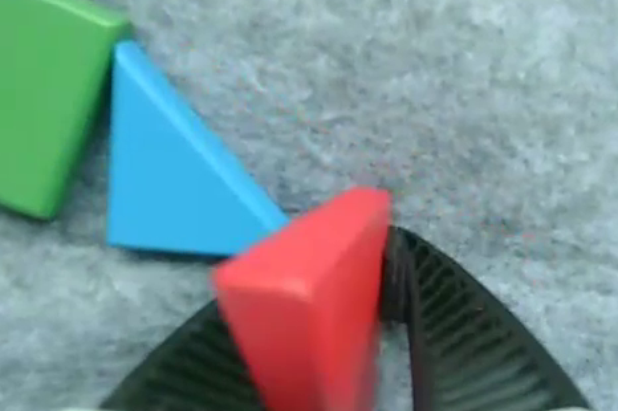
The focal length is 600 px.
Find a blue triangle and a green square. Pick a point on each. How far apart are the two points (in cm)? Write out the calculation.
Blue triangle: at (171, 171), depth ≈ 9.0 cm
Green square: at (19, 84), depth ≈ 8.2 cm
Offset in the image plane ≈ 2.2 cm
Depth offset = 9.0 − 8.2 = 0.8 cm
Straight-line distance = √(offset in the image plane² + depth offset²) = √(2.2² + 0.8²) = 2.3 cm
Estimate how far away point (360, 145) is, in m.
0.102
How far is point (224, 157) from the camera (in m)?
0.093
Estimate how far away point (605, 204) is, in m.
0.111
